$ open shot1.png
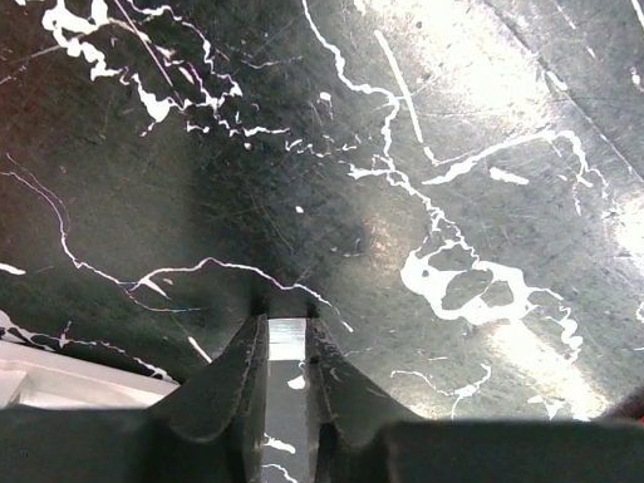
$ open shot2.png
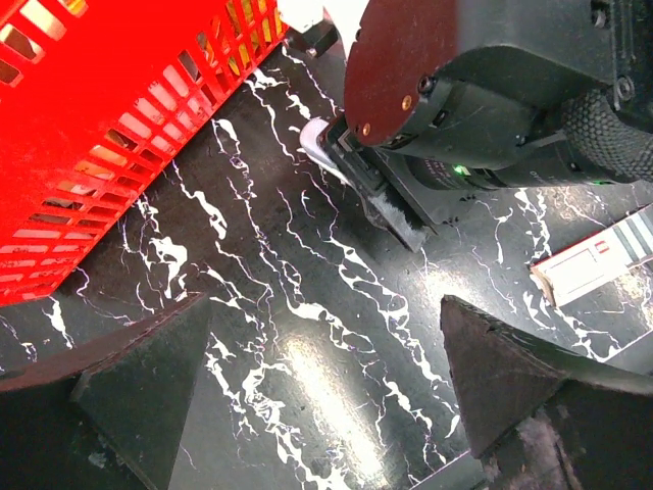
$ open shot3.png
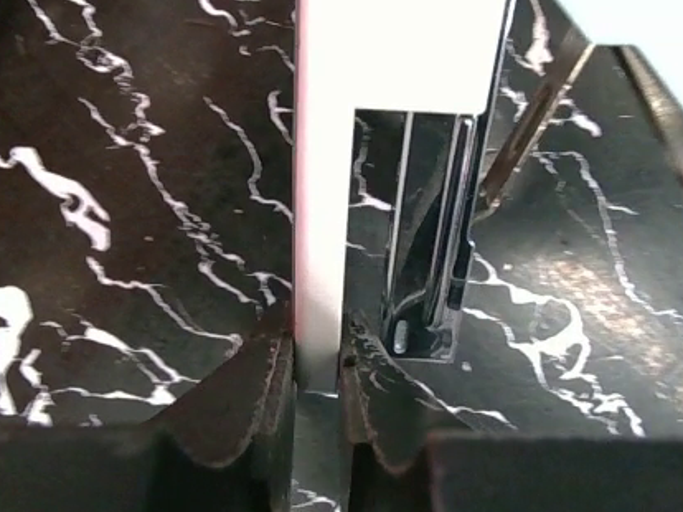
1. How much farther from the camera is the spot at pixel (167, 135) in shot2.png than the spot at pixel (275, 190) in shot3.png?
0.093 m
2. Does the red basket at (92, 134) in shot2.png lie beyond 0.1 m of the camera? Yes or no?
yes
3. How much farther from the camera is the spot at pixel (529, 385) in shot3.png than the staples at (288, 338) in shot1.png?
0.086 m
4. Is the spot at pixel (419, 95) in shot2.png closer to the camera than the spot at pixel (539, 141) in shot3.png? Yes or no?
yes
